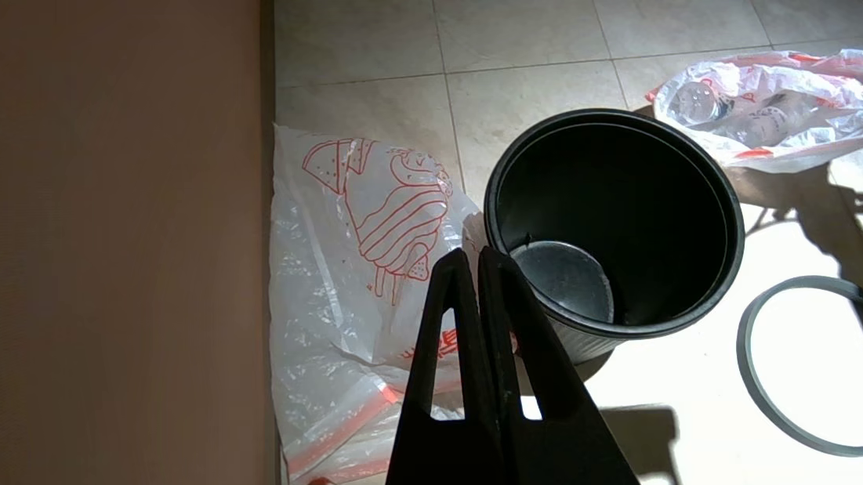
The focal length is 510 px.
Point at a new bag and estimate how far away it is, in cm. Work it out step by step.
Position in the image: (366, 234)
Edges: (362, 477), (377, 141)
Size in the image = √((377 - 362)² + (477 - 141)²) = 336 px
Physical size ≈ 42.1 cm
Distance = focal length × physical size / size in the image = 510 × 42.1 / 336 = 63.9 cm
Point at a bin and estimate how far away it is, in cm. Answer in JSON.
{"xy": [615, 219], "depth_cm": 67.8}
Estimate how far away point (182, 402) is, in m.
0.358
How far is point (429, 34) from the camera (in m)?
0.960
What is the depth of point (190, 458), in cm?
36.4
